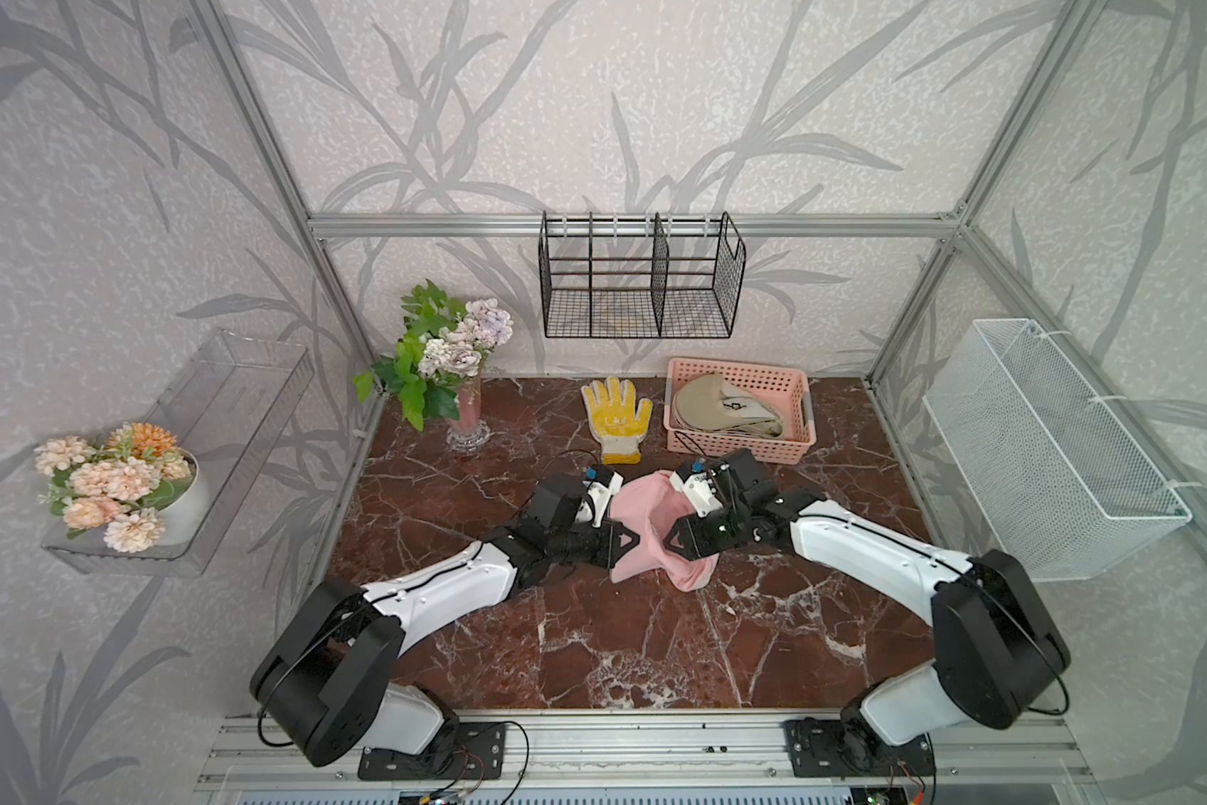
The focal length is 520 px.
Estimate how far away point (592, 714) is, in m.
0.80
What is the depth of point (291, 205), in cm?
90.7
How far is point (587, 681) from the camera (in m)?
0.82
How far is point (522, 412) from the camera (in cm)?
117.1
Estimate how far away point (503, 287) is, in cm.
108.5
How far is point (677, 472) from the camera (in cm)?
82.9
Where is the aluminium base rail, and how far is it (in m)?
(727, 747), 0.761 m
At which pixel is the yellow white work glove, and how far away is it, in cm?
(615, 421), 113.9 cm
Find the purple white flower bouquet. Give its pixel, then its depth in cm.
(446, 343), 85.2 cm
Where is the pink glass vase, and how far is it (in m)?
(469, 434), 1.086 m
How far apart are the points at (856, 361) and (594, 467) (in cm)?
80.0
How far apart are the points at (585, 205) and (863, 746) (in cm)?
92.7
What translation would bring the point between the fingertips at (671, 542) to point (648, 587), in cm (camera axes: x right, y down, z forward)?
-3.4, 8.7, 4.2
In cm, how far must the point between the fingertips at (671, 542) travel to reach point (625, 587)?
12.3
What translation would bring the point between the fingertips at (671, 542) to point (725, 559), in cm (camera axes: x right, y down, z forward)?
10.9, 4.8, 7.8
